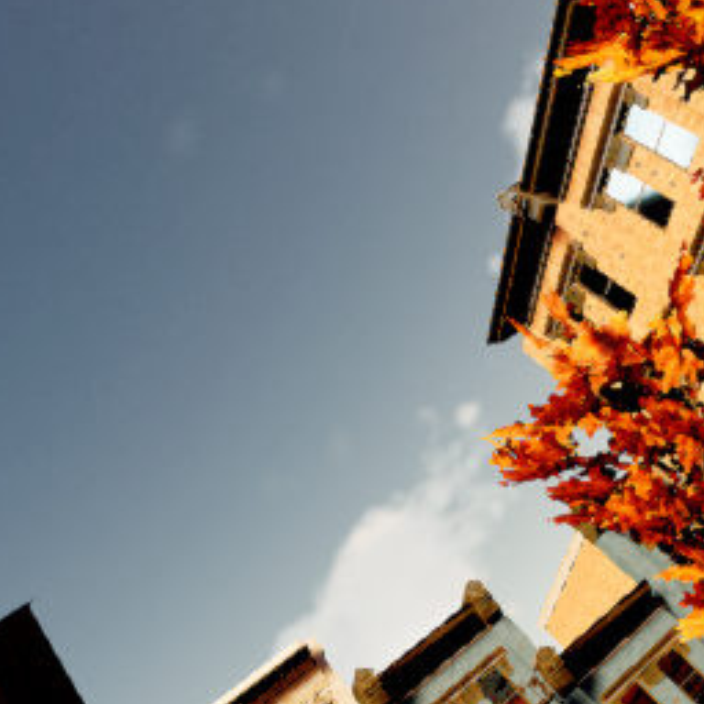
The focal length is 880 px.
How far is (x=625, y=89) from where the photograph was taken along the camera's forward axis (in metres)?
20.1

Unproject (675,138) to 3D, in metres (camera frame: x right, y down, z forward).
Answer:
(7.07, -4.81, 20.12)

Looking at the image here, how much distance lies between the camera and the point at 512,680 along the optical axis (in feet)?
96.4

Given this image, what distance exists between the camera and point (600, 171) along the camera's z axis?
21.9 metres

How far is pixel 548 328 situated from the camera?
26.4 meters

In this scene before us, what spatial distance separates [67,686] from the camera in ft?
35.2

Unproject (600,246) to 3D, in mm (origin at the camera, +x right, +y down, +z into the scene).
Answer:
(6234, -2792, 23090)

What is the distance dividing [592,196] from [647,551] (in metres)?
15.3

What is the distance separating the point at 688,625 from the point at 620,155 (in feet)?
34.5

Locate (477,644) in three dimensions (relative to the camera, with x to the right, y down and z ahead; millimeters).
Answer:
(3959, 9567, 30086)

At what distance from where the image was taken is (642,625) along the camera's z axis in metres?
30.5

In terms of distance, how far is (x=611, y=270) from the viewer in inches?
924

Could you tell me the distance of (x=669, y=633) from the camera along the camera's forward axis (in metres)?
30.4

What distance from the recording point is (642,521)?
1637cm
